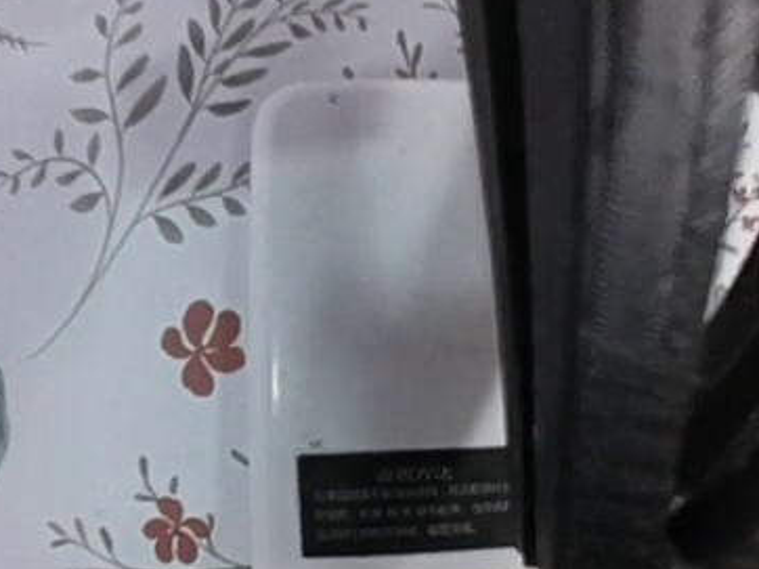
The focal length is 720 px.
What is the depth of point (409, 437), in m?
0.12
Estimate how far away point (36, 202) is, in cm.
13.4
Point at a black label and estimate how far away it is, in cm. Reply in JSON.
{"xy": [370, 502], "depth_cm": 11.4}
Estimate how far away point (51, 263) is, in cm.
13.3
